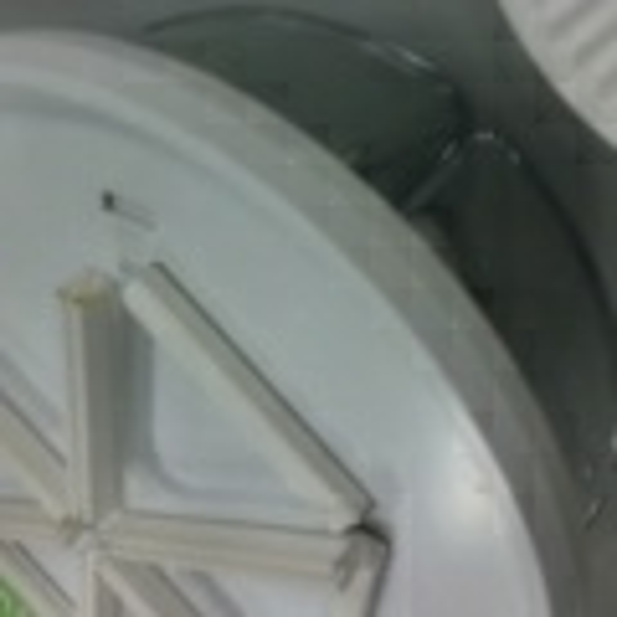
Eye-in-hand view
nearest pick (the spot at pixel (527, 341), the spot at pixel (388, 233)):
The spot at pixel (388, 233)
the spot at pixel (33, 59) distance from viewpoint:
17 cm
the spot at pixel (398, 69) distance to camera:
23 cm
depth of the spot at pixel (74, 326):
19 cm
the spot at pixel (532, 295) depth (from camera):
24 cm
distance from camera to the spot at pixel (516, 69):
22 cm
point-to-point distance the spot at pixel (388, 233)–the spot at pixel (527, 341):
10 cm
